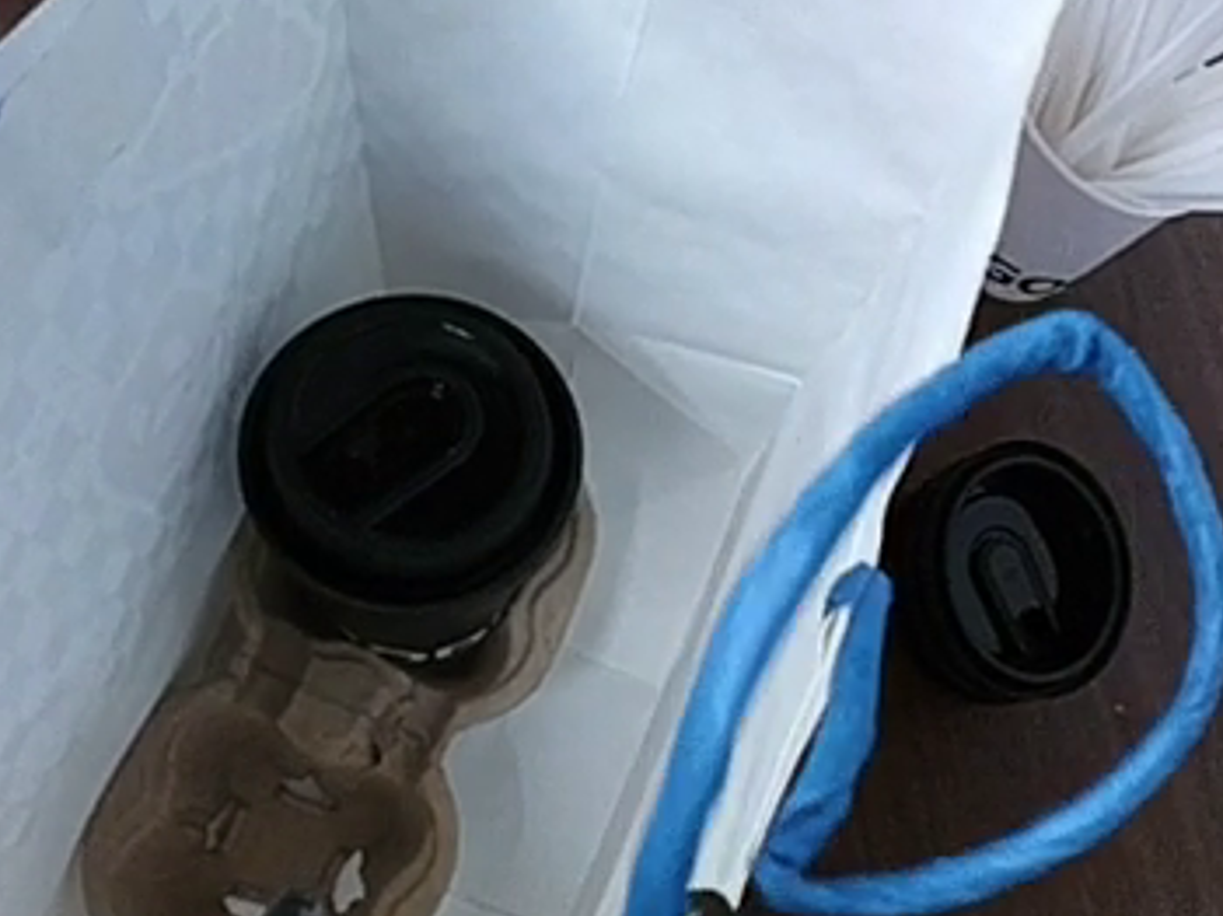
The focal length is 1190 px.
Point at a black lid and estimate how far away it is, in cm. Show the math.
Location: (410, 456)
Edges: (242, 451), (581, 451)
Span in the image = 581 - 242 = 339 px
Real span ≈ 8.6 cm
Distance from the camera = focal length · real span / span in the image = 1190 · 8.6 / 339 = 30.2 cm
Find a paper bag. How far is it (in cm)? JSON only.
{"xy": [379, 47], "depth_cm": 30.1}
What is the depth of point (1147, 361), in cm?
44.4
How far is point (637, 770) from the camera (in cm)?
37.1
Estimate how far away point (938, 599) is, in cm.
36.6
